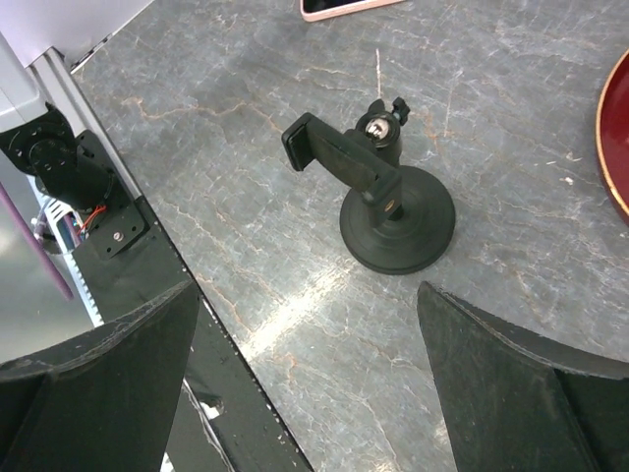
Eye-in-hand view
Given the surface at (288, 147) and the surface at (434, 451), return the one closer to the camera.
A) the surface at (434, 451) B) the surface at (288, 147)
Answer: B)
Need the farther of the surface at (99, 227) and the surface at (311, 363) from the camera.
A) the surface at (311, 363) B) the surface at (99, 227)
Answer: B)
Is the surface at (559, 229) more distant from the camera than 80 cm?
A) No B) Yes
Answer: A)
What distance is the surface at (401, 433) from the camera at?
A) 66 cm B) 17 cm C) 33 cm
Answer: C)
